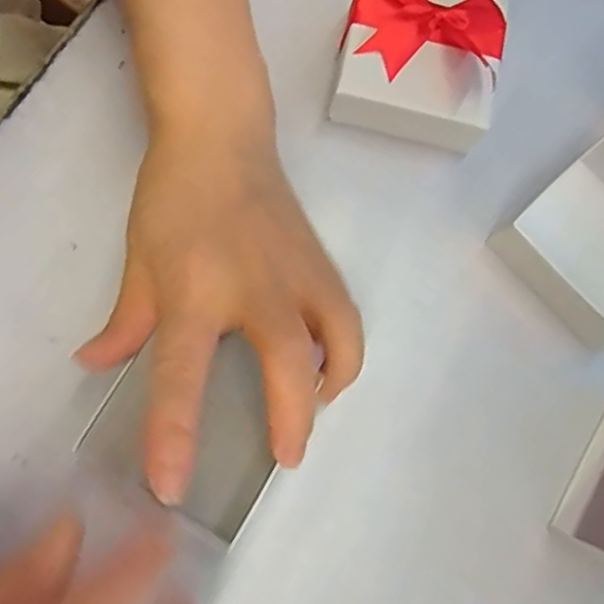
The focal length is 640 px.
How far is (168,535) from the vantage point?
23.3 centimetres

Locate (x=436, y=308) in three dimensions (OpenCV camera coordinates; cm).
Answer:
(6.1, 0.1, 29.5)

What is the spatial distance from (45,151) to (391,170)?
0.161m

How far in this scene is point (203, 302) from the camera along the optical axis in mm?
222

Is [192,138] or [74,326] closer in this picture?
[192,138]

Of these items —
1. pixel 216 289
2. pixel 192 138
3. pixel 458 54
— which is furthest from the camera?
pixel 458 54

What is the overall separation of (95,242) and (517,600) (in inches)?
9.03

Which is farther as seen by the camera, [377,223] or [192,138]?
[377,223]

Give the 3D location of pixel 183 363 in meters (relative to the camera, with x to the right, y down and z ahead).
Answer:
(-0.039, 0.019, 0.219)

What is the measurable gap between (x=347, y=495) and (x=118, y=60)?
0.740ft

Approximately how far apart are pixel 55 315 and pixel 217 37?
138 mm

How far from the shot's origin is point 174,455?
0.701ft

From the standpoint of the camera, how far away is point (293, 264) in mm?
243

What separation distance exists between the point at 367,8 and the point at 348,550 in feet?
0.774

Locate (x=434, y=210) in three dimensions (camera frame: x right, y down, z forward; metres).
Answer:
(0.063, -0.045, 0.301)

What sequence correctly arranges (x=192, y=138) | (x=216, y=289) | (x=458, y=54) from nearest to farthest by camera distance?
1. (x=216, y=289)
2. (x=192, y=138)
3. (x=458, y=54)

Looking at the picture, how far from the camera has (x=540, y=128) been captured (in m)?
0.324

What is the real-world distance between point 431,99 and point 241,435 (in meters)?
0.160

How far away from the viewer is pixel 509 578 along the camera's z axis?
27.9 centimetres

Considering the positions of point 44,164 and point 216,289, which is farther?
point 44,164

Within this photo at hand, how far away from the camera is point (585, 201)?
30.5 cm

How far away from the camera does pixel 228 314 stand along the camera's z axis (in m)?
0.222

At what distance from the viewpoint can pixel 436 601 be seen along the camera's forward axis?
0.279 meters
